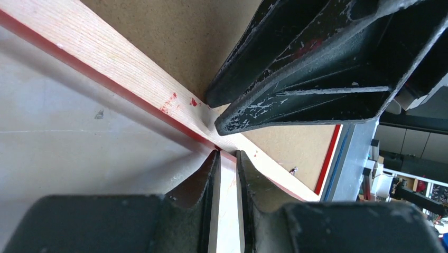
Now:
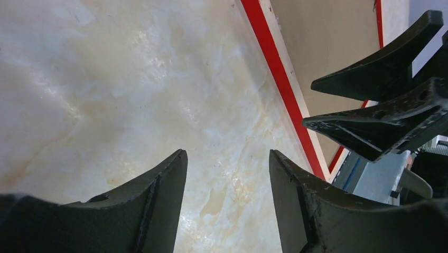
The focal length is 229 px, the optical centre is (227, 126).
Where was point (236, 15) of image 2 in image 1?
[115, 124]
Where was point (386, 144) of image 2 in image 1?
moved
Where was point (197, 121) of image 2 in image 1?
out of view
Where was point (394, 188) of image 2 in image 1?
[373, 135]
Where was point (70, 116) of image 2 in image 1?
out of view
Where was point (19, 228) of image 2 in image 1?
on the gripper
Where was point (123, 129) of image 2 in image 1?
out of view
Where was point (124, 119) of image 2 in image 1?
out of view
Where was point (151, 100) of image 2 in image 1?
out of view
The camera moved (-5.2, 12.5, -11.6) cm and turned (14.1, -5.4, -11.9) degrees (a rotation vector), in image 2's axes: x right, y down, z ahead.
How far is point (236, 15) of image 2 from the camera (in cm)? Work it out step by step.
Match in image 1: (115, 124)
Lens distortion: small
Without the rotation = (115, 124) rotated by (-14.1, 5.4, 11.9) degrees = (136, 159)
Disparity in y = 159 − 15 = 144 px
Pixels from centre = 159 − 126 = 33 px
Depth = (focal length × move down − pixels from centre × move ahead) ÷ disparity = (229 × 12.5 − 33 × (-11.6)) ÷ 144 = (2862.5 − (-382.8)) ÷ 144 = 3245.3 ÷ 144 = 22.5 cm
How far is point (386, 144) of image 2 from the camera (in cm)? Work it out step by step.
Match in image 1: it moved, so can't triangulate
Depth by eye ≈ 20.4 cm
